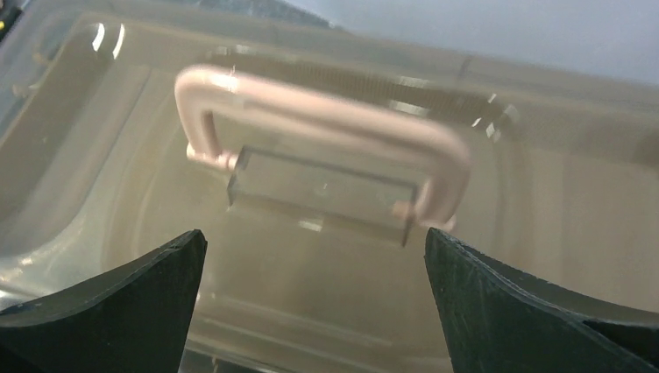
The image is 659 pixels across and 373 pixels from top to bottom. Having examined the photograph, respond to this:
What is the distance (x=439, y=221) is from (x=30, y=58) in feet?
0.77

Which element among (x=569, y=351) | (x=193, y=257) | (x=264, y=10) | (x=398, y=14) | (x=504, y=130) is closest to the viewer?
(x=569, y=351)

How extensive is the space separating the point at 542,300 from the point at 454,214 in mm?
78

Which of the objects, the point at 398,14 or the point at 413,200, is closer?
the point at 413,200

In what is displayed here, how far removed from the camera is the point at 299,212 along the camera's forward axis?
164 mm

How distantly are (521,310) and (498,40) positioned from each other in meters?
0.37

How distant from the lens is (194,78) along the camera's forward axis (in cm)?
12.9

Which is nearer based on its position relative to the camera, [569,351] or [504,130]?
[569,351]

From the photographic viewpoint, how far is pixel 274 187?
16.6 cm

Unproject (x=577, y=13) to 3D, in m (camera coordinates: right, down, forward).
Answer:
(0.208, -0.145, 0.324)

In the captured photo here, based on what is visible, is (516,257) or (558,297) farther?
(516,257)

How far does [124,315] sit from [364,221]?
99 millimetres

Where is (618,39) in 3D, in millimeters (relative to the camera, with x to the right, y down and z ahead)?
(242, -123, 324)

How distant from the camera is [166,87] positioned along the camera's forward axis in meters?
0.19

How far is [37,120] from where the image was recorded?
194mm

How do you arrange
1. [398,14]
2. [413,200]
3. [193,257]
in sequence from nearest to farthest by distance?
[193,257]
[413,200]
[398,14]

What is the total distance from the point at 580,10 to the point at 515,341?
344 millimetres

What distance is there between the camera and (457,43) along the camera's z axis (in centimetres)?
41.3

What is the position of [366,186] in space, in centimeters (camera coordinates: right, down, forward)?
(1.6, 0.0, 16.4)

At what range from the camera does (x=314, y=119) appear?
0.13 metres

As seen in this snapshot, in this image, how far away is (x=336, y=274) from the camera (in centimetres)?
15.7

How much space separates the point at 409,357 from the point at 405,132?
0.286 feet

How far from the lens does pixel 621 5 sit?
0.30 meters
